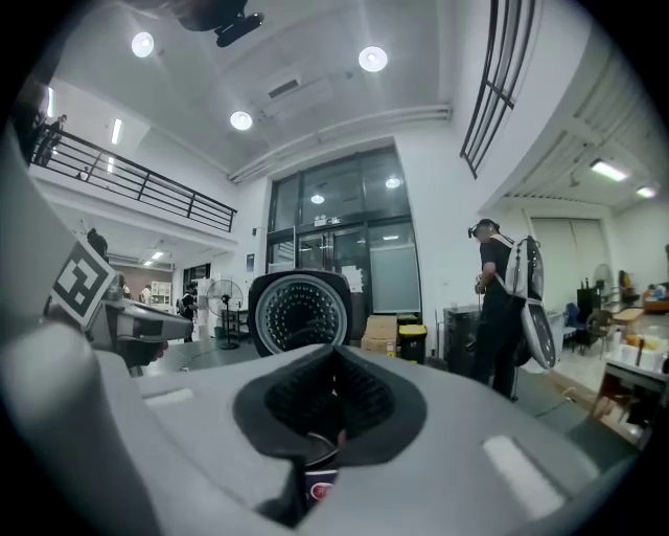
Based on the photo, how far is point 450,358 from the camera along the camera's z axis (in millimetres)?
1558

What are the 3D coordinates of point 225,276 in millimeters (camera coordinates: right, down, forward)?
(-3132, 237, 3930)

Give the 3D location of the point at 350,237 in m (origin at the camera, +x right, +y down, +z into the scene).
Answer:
(0.301, -0.641, 3.174)

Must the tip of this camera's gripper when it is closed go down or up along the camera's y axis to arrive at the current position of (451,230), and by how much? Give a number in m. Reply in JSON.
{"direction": "up", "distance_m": 0.681}

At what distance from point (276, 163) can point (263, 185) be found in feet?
2.316

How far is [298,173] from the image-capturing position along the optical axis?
393.1 cm

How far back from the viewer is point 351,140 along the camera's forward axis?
3.128 meters

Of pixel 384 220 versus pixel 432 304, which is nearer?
pixel 432 304

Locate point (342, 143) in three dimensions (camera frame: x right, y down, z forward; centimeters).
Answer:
(15.2, -297.7, 319.7)

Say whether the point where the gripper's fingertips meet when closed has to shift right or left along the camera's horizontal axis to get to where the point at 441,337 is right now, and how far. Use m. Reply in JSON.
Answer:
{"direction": "right", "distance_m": 1.484}

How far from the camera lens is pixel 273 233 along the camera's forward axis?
3865mm

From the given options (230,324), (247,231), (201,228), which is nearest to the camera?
(201,228)

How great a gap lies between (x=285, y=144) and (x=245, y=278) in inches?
138.20

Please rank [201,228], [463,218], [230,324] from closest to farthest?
[463,218]
[201,228]
[230,324]

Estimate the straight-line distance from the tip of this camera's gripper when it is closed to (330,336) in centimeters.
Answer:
28.5

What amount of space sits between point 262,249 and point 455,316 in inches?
159.90

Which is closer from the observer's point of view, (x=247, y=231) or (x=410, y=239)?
(x=410, y=239)

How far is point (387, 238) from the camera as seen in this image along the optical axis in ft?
9.646

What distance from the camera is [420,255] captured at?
2419mm

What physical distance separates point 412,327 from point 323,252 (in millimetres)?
2209

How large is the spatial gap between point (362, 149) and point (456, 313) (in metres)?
3.883

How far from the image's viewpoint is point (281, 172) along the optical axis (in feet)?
12.733

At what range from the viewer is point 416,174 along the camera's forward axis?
255.0 centimetres

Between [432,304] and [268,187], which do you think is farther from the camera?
[268,187]

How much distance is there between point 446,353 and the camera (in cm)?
167.7

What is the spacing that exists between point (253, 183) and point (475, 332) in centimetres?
590.2

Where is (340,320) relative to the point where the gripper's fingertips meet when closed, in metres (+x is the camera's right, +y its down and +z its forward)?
(0.017, 0.072, 0.260)
